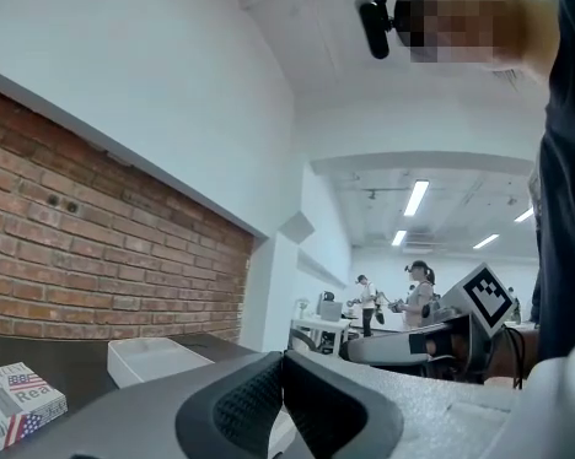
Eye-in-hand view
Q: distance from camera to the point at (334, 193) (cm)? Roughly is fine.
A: 373
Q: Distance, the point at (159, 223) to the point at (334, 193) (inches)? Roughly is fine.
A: 135
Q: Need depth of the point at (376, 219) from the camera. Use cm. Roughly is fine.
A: 448
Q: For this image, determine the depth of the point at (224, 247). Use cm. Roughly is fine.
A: 113
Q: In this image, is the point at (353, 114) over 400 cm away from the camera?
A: no
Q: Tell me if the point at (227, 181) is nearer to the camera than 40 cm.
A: no
